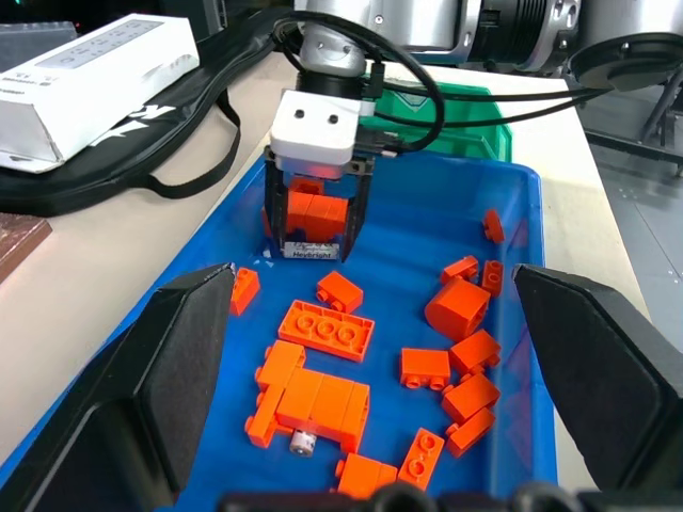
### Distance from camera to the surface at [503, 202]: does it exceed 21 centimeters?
Yes

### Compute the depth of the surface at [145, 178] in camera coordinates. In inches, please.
15.6 inches

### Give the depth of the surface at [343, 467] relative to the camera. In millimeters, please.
216 millimeters

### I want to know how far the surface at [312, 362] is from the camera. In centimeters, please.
26.8 centimeters

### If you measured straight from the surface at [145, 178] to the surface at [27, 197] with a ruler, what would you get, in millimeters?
95 millimeters

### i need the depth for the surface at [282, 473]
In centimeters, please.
22.1 centimeters

